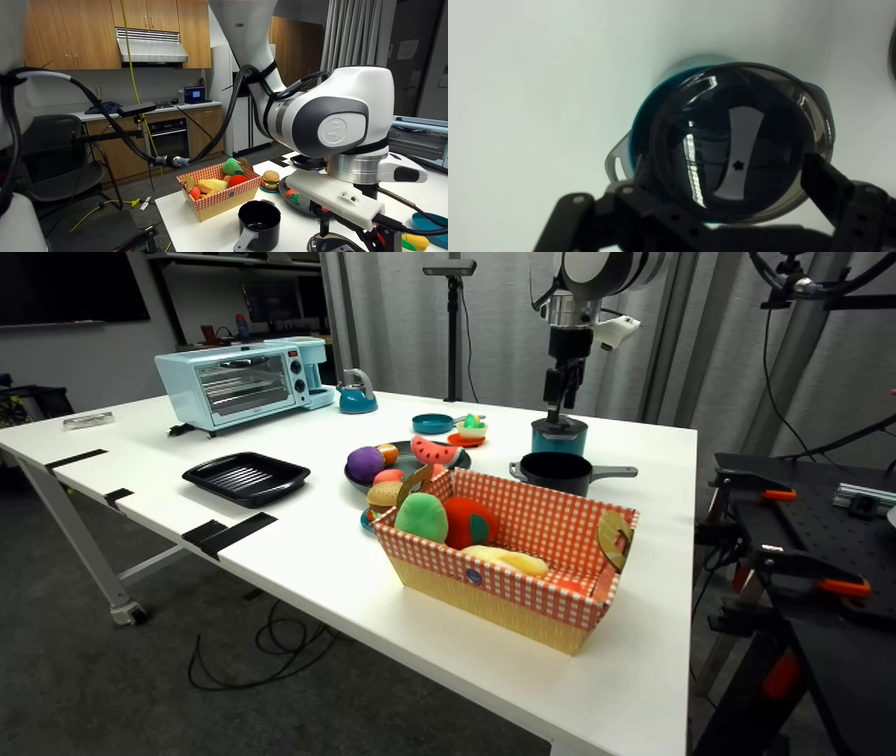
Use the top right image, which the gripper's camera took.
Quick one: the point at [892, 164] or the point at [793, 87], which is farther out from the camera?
The point at [892, 164]
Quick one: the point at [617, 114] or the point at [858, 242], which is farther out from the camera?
The point at [617, 114]
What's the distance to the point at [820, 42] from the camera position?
0.232 metres
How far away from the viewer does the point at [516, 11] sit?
0.236 metres
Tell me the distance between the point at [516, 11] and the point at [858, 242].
0.274 metres
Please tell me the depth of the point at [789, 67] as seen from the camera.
0.240 metres
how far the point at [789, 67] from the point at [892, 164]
0.141 metres
